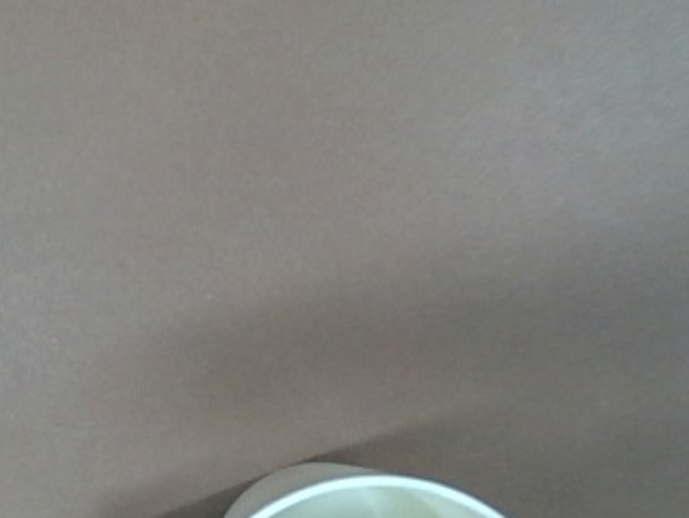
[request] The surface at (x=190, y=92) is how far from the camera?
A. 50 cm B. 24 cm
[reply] B
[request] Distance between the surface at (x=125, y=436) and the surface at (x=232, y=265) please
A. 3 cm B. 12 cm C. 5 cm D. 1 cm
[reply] C
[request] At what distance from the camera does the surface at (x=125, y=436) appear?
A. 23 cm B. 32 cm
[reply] A
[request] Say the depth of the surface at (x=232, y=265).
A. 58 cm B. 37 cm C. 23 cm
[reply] C
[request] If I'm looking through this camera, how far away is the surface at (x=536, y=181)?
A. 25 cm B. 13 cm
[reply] A
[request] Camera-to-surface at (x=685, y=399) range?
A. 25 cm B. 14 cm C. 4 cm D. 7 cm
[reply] A
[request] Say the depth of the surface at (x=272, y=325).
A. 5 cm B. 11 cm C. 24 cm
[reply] C
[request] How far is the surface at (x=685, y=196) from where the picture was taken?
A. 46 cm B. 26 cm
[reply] B
